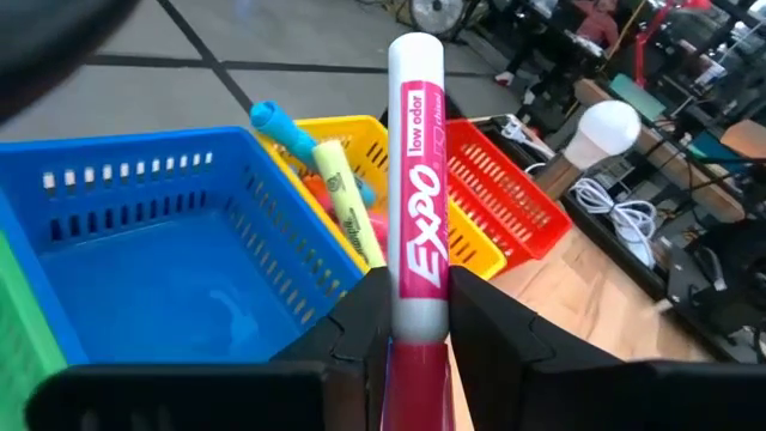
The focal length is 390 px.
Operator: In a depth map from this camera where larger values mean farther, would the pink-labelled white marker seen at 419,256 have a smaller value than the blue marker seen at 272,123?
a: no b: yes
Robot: b
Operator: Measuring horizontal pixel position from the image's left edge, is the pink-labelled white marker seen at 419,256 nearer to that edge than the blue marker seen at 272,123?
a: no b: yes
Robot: a
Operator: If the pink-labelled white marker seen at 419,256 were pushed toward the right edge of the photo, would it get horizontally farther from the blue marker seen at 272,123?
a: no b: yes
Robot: b
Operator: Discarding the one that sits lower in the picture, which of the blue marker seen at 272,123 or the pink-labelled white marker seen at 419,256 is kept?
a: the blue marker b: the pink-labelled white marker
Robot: a
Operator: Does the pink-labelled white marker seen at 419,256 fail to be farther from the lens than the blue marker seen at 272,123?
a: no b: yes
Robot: b
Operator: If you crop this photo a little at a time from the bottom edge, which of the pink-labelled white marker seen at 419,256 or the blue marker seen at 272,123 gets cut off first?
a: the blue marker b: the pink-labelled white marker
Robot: b
